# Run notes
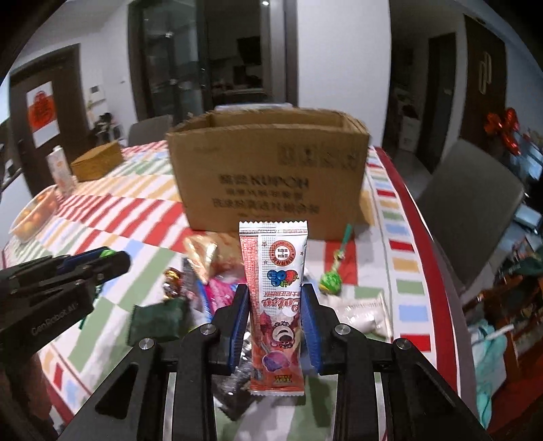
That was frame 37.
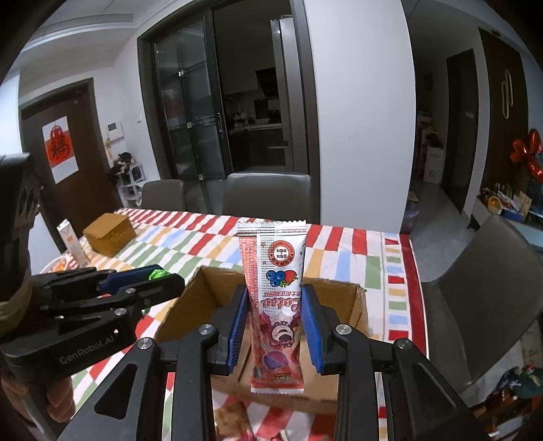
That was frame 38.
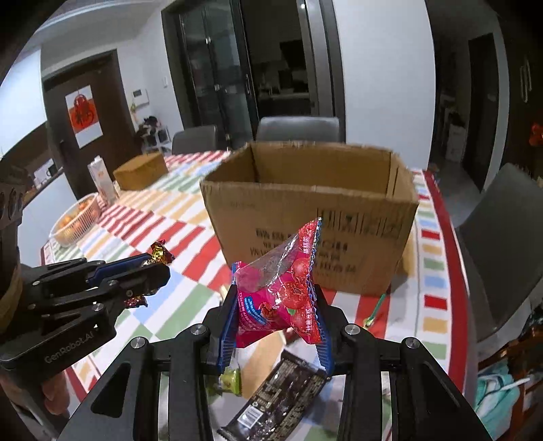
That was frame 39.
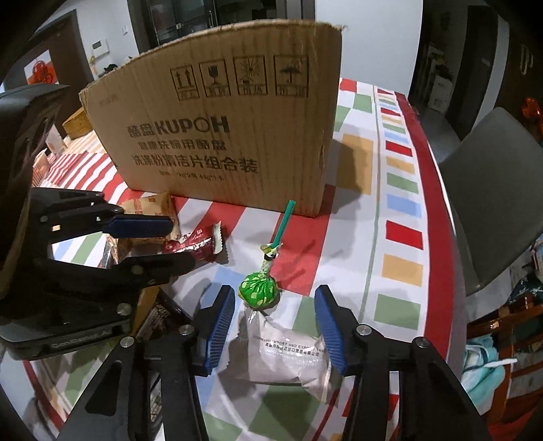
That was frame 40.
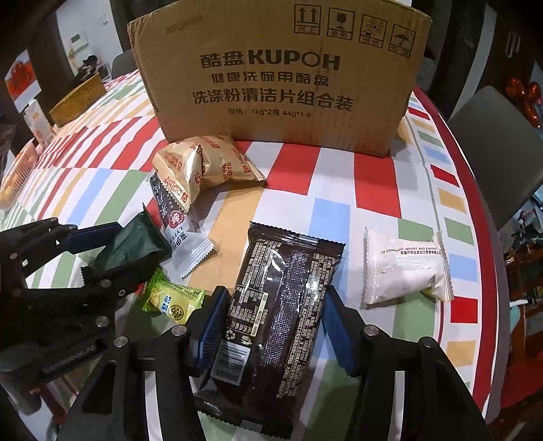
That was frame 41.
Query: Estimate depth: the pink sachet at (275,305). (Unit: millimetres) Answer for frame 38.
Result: That's 115 millimetres.
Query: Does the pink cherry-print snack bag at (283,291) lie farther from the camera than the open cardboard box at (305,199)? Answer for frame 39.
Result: no
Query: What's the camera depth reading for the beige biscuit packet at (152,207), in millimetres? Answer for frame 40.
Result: Approximately 170 millimetres.
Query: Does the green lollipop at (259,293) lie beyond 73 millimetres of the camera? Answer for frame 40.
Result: yes
